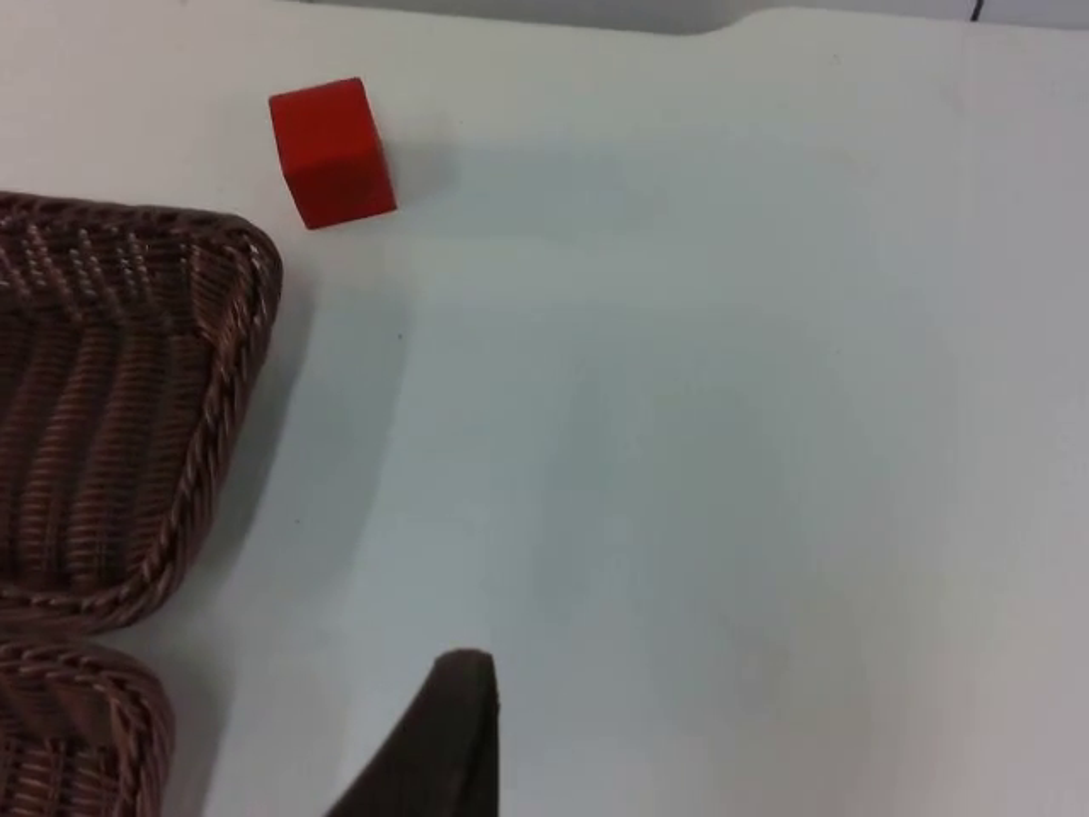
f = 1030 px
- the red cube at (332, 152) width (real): 2.0 in
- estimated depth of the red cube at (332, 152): 20.1 in
